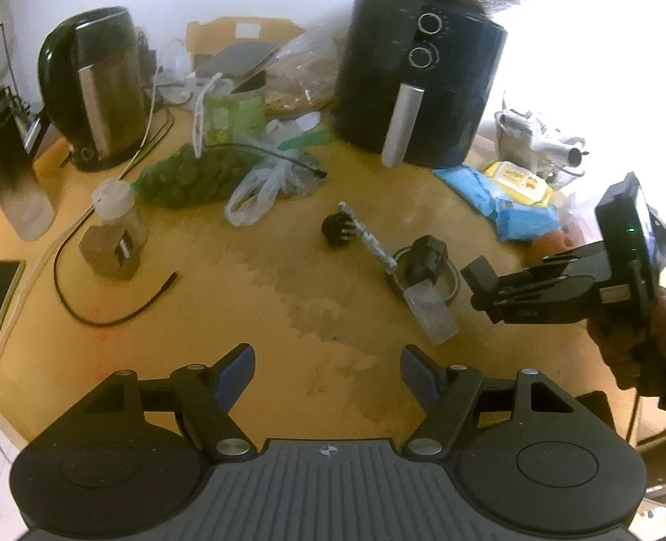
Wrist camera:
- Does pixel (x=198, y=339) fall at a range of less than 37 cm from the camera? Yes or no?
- yes
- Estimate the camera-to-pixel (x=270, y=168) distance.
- 40.8 cm
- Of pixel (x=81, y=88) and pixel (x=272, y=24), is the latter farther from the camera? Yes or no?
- yes
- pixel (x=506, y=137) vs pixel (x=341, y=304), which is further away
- pixel (x=506, y=137)
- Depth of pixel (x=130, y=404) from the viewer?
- 6.8 cm
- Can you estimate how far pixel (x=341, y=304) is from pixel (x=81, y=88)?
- 48.1 cm
